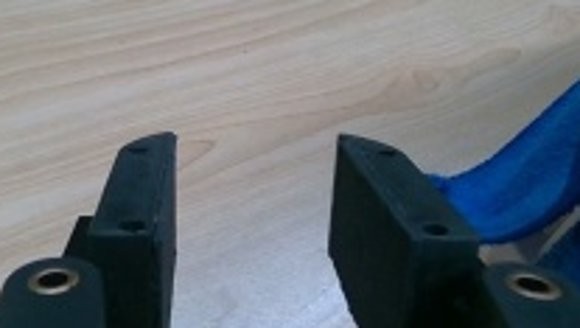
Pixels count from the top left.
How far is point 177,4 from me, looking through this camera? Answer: Roughly 28.9 centimeters.
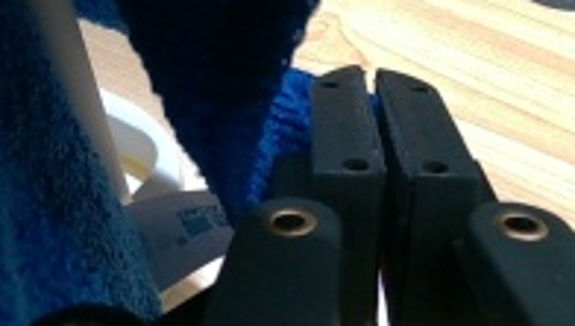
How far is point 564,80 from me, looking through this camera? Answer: Roughly 21.8 centimeters.
